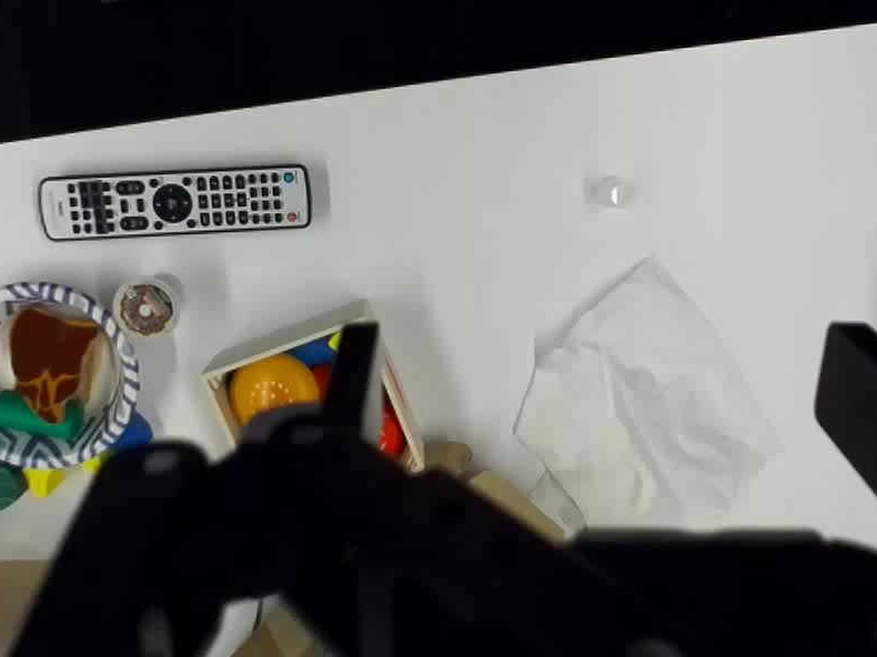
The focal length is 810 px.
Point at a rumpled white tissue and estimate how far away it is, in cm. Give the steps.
Pixel: (651, 403)
Edge pixels: (562, 323), (725, 512)
Size in pixels = √((725 - 562)² + (512 - 323)²) = 250 px
Real size ≈ 23.0 cm
Depth = focal length · real size / size in pixels = 810 · 23.0 / 250 = 74.5 cm
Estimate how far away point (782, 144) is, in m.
0.68
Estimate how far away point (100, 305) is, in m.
0.63
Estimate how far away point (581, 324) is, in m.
0.69
